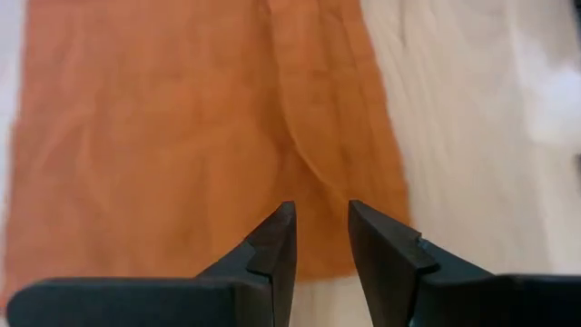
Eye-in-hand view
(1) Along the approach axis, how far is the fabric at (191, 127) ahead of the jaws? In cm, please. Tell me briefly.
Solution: 7.6 cm along the approach axis.
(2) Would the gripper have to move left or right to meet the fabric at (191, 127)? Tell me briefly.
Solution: Left, that's it.
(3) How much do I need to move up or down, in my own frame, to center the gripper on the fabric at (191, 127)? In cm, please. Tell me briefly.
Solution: The fabric at (191, 127) is 1.7 cm up.
